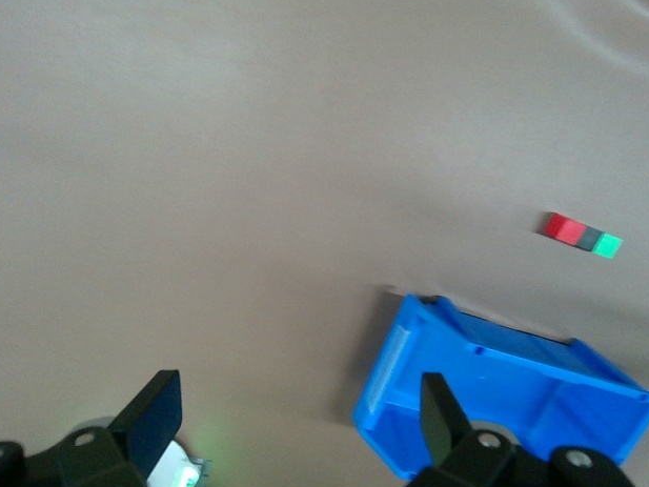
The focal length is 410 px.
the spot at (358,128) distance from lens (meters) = 0.571
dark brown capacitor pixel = not visible
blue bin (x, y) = (503,398)
